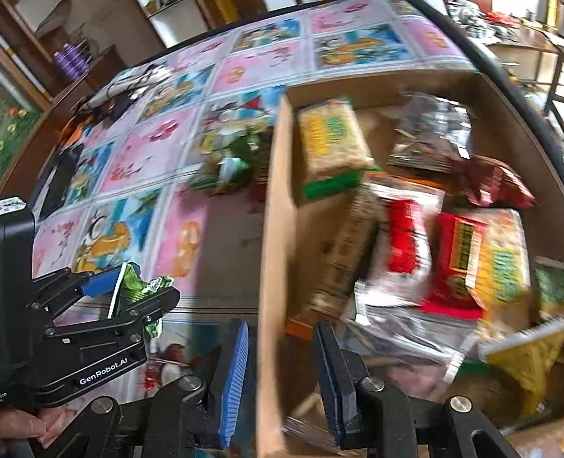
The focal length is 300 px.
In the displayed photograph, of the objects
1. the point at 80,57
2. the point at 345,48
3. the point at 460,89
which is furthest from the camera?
the point at 80,57

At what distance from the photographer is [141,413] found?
0.206 feet

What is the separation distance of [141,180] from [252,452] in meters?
0.311

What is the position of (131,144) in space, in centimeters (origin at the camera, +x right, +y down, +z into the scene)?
(-22.4, -13.0, 38.9)

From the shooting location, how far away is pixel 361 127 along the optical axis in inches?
10.11

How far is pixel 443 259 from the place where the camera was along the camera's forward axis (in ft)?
0.453

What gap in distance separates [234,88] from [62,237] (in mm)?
325

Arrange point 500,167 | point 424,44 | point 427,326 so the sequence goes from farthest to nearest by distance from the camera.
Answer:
point 424,44 → point 500,167 → point 427,326

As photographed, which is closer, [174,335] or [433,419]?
[433,419]

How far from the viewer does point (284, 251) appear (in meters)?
0.200

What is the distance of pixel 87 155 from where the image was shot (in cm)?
44.3

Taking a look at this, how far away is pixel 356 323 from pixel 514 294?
0.099 m

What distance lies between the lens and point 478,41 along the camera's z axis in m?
0.309

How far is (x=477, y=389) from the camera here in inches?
4.93

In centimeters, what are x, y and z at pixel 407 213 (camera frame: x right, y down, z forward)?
(6.8, -0.9, 15.1)

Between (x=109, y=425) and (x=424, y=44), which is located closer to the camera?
(x=109, y=425)

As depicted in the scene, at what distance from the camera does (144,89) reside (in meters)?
0.483

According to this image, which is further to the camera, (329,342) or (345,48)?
(345,48)

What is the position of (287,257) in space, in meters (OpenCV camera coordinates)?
(0.004, 0.019, 0.201)

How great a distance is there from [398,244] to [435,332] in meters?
0.050

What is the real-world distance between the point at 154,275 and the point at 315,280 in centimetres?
14.5

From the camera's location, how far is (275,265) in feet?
0.599

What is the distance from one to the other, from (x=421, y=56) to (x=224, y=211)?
313 mm
